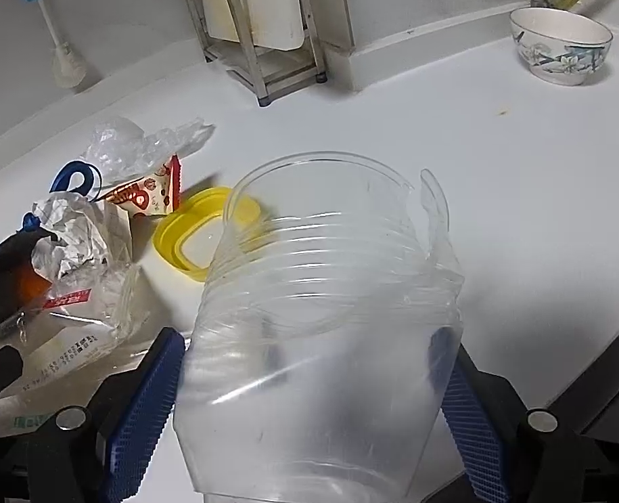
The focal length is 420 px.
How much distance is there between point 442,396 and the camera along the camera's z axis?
99mm

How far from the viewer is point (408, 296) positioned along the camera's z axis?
10.5 centimetres

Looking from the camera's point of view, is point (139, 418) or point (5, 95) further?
point (5, 95)

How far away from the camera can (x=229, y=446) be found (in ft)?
0.30

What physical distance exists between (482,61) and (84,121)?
0.53m

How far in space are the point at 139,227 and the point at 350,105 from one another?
22.6 cm

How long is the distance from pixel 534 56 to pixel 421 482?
38.9cm

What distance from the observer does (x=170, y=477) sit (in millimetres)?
182

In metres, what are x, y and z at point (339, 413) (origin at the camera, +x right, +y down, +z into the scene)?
(0.007, 0.038, 0.092)

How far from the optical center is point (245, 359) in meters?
0.10

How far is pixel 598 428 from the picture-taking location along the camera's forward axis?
0.506 feet

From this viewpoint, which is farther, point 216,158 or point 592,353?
point 216,158

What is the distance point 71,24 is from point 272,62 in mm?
302

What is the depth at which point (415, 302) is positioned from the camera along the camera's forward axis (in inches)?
4.06

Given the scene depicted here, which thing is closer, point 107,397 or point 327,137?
point 107,397

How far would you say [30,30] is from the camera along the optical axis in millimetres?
405

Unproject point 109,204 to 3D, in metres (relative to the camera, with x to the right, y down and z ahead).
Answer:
(-0.144, -0.033, 0.274)

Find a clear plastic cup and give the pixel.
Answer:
[318,353]
